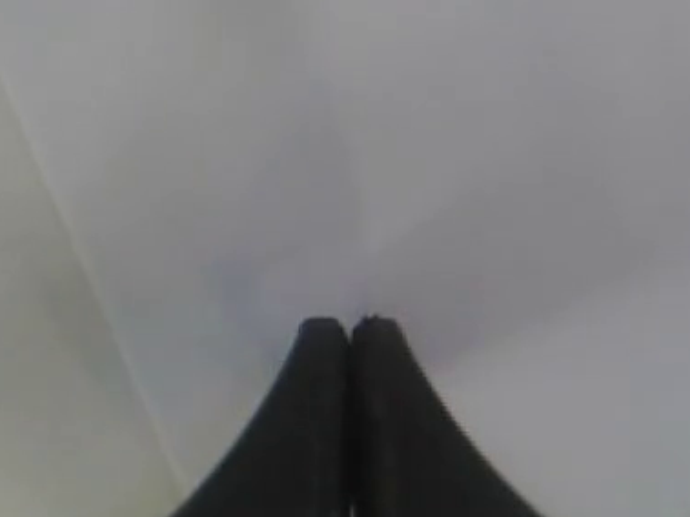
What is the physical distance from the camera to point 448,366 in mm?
139

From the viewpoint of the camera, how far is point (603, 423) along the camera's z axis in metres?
0.15

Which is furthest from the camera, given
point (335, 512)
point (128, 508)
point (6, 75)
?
point (128, 508)

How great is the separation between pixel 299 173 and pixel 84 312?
0.03 metres

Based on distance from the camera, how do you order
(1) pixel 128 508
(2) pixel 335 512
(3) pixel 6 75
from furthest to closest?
(1) pixel 128 508, (3) pixel 6 75, (2) pixel 335 512

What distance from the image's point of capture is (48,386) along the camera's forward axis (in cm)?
11.7

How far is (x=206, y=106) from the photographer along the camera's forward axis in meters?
0.11

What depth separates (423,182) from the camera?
128 mm

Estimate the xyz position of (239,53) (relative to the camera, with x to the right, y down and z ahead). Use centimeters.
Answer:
(-1.4, -2.6, 11.3)

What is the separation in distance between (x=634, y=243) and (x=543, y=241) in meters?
0.02

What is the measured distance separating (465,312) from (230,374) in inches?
1.43

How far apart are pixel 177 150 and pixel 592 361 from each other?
0.08m

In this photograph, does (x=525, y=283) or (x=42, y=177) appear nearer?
(x=42, y=177)

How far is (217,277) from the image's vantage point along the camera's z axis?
12.1 cm

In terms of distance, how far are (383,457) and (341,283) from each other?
4.5 centimetres

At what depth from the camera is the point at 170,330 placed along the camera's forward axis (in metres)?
0.12

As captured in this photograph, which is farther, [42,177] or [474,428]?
[474,428]

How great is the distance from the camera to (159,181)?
11.4cm

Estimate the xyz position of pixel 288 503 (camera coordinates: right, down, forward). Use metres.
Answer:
(-0.005, 0.020, 0.078)

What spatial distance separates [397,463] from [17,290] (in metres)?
0.06

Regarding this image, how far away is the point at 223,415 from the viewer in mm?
127

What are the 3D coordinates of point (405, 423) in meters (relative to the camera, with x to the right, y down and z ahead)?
(0.006, 0.016, 0.091)
